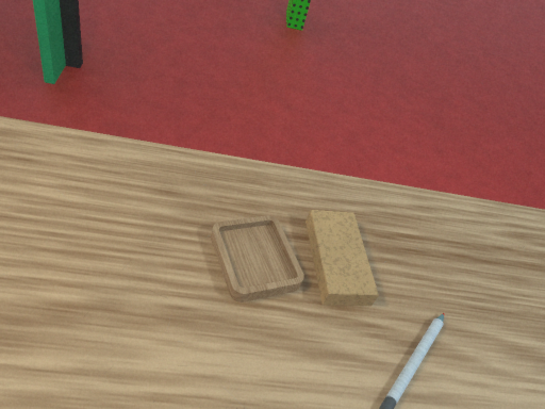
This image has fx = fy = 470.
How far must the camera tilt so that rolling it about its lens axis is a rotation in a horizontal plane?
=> Roughly 45 degrees.
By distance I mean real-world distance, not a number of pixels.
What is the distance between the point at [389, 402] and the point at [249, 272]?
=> Roughly 6.5 inches.
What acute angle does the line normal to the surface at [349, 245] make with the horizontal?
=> Roughly 90 degrees.
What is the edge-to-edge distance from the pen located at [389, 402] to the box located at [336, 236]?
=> Roughly 2.1 inches.
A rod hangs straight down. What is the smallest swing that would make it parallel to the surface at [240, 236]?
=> Roughly 90 degrees.
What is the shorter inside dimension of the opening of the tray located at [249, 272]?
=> Roughly 2.4 inches.
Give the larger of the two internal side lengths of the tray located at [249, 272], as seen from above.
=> Roughly 2.9 inches.
